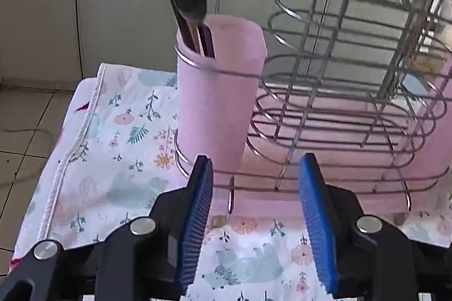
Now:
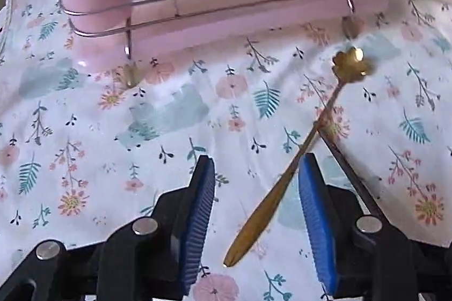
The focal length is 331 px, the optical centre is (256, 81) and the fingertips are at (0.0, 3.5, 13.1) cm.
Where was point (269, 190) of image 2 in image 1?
out of view
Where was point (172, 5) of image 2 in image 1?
[273, 177]
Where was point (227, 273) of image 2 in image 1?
out of view
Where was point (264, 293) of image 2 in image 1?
out of view
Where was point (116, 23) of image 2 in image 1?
[223, 180]
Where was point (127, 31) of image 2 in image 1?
[231, 190]
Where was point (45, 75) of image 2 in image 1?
[136, 189]
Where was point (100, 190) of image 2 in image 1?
out of view
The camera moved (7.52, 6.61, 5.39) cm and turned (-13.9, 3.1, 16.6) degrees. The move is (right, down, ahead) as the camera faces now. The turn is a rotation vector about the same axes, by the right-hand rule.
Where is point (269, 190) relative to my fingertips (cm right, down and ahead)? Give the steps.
Same point in image 1: out of view, so can't triangulate
Depth: about 18.3 cm
Right of the camera: about 0.7 cm
Down from the camera: about 6.3 cm
From the fingertips = (right, down, depth) - fingertips = (0.7, 6.3, 18.3) - (0.0, 3.5, 13.1) = (0.7, 2.8, 5.2) cm
Is that point where the fingertips would close? no
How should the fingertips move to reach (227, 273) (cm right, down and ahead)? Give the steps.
Same point in image 1: out of view, so can't triangulate
Depth: about 14.7 cm
Right of the camera: about -1.5 cm
Down from the camera: about 9.8 cm
From the fingertips = (right, down, depth) - fingertips = (-1.5, 9.8, 14.7) - (0.0, 3.5, 13.1) = (-1.5, 6.3, 1.6) cm
Is that point where the fingertips would close? no
